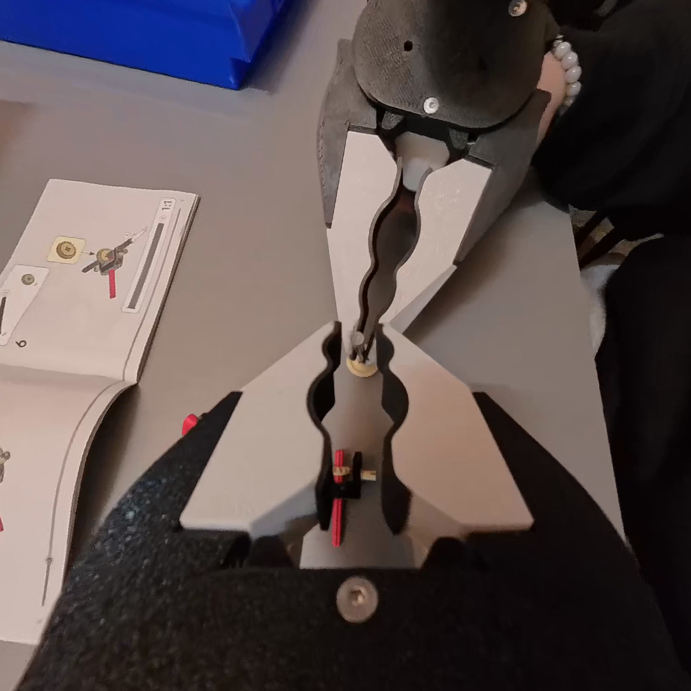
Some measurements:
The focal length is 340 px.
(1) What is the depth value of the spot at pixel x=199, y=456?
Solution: ~7.7 cm
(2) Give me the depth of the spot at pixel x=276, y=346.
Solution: ~21.3 cm
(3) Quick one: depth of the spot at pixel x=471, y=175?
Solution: ~14.7 cm
